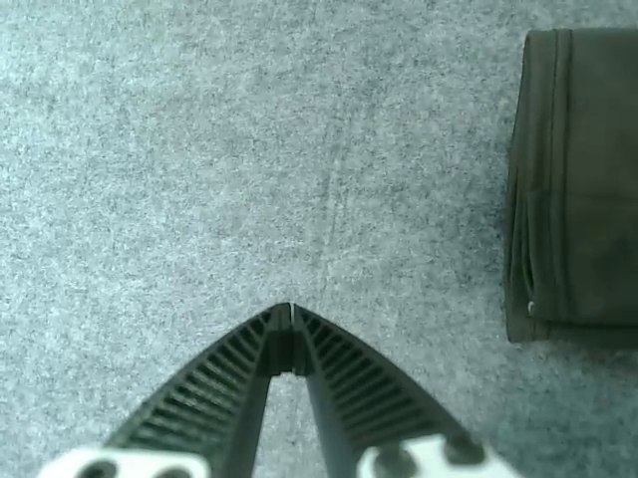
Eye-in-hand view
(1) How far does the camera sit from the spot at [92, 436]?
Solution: 29.0 centimeters
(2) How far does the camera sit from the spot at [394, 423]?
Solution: 8.5 centimeters
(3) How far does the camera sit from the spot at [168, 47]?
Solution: 31.0 centimeters
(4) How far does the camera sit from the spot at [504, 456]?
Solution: 23.5 centimeters
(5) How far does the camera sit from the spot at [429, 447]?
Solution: 7.8 centimeters
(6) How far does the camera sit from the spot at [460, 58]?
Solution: 26.7 centimeters
